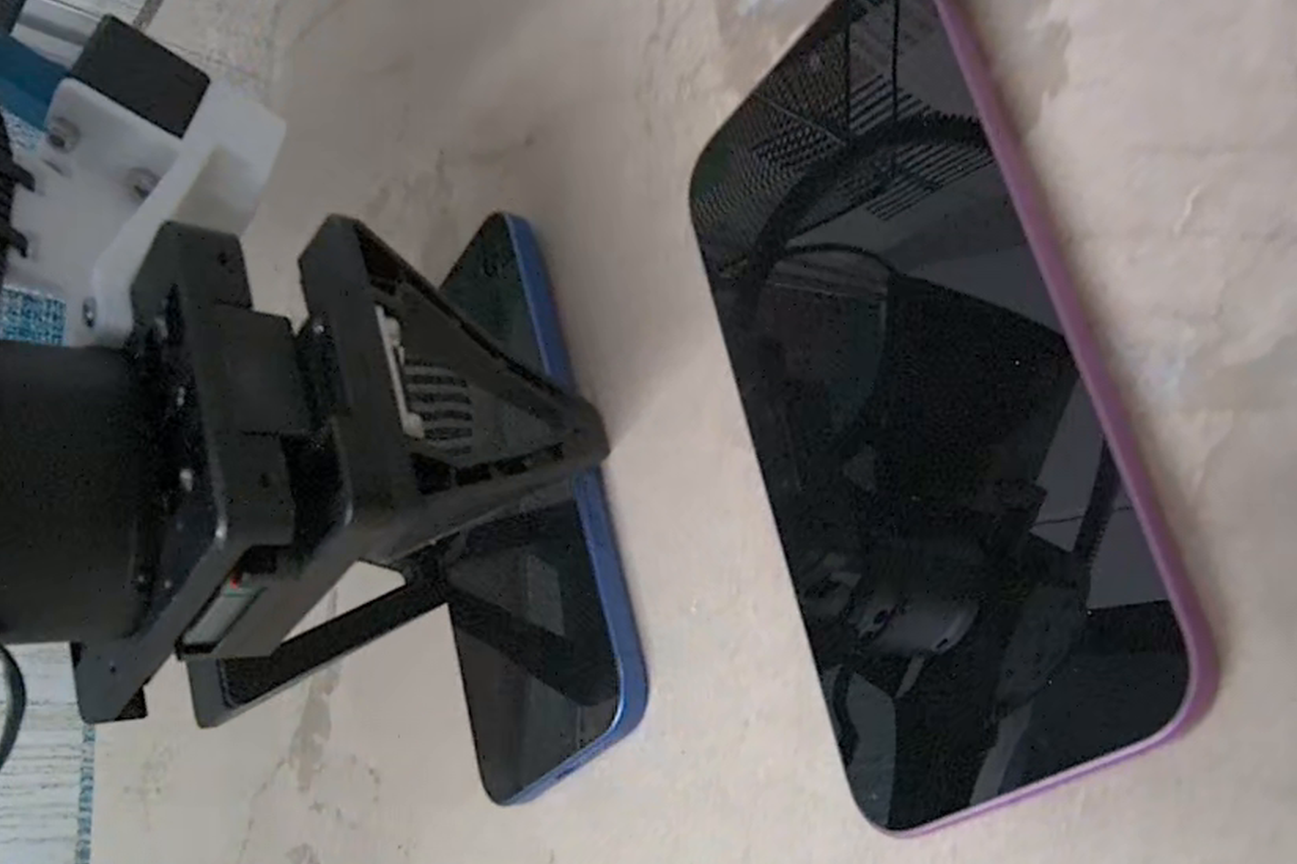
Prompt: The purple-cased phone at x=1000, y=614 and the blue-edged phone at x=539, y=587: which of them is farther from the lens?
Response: The blue-edged phone.

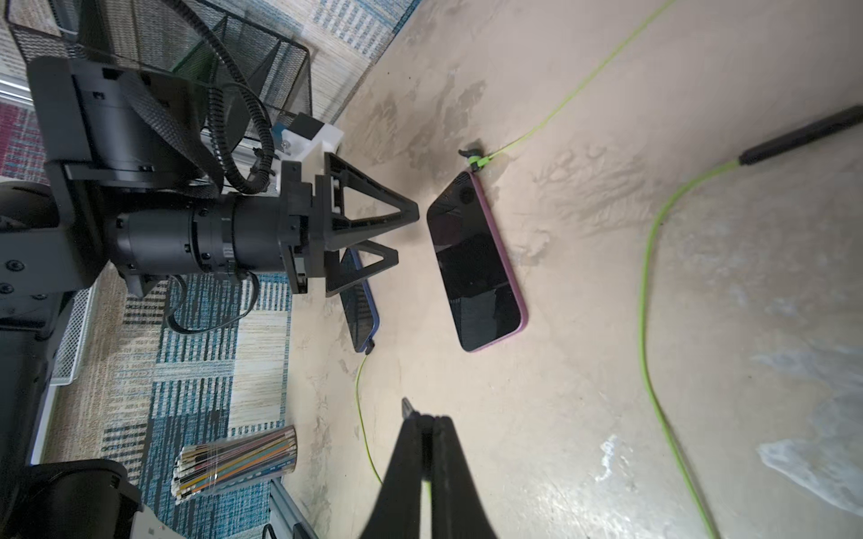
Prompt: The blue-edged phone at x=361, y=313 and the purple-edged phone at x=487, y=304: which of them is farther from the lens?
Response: The blue-edged phone.

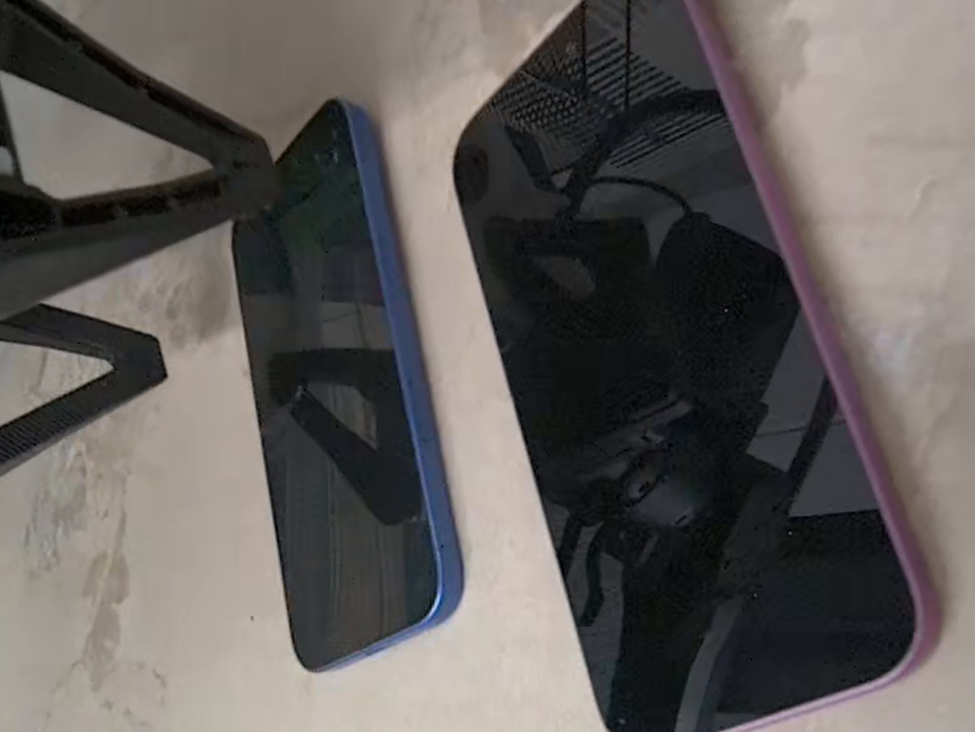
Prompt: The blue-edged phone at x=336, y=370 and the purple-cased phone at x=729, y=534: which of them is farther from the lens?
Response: The blue-edged phone.

